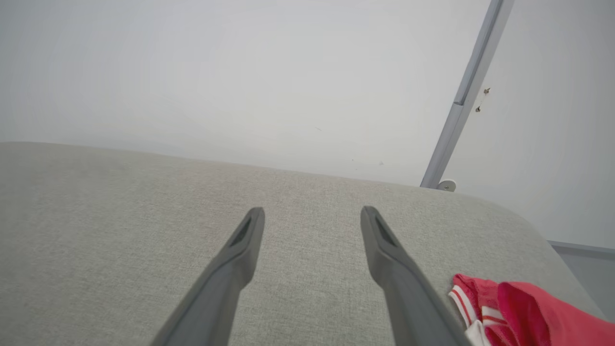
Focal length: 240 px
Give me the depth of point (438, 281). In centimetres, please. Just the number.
24.1
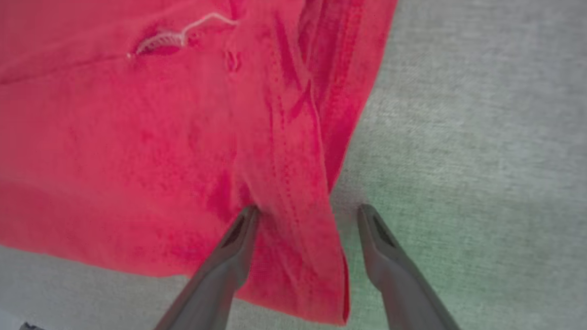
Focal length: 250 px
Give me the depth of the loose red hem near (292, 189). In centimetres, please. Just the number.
8.9
